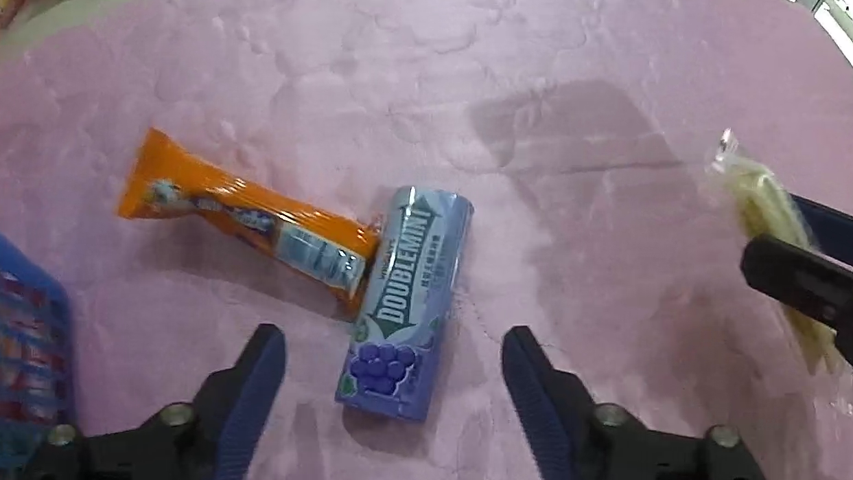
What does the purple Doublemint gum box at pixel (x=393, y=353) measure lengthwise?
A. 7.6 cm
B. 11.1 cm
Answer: A
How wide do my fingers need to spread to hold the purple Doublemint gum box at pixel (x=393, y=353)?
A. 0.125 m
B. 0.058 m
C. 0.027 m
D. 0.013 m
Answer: C
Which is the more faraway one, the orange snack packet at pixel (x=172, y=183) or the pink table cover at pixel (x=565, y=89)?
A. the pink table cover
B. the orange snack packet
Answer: A
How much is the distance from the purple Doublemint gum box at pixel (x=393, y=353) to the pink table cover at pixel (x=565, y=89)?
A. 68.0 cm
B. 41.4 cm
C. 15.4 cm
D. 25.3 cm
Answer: C
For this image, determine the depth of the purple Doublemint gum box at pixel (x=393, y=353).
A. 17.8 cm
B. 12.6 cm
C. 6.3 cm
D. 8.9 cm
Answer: B
